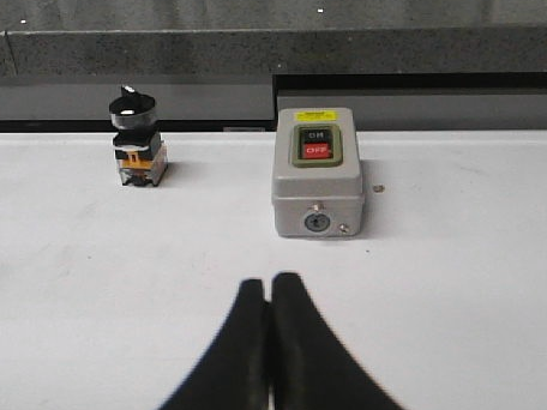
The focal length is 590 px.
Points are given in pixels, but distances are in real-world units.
[request] The spot at (408, 303) is how far from the spot at (250, 198)?
[reply] Around 14.7 cm.
[request] What distance separates the spot at (343, 83) from the spot at (360, 321)?
[reply] Around 23.9 cm.
[request] Please tell me whether the spot at (360, 321) or the spot at (151, 212) is farther from the camera.
[reply] The spot at (151, 212).
[request] closer one? the spot at (343, 83) / the spot at (185, 278)
[reply] The spot at (185, 278).
